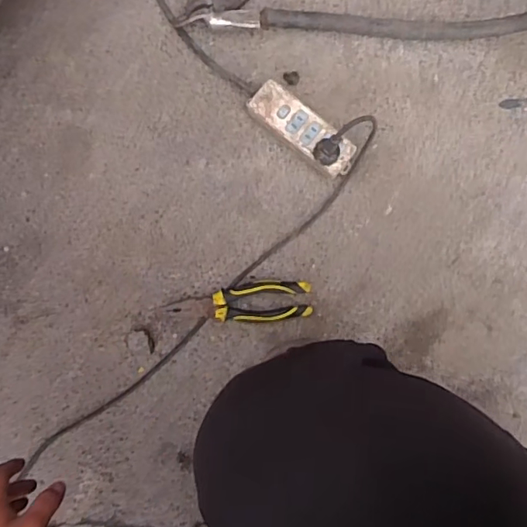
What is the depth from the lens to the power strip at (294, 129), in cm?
71.0
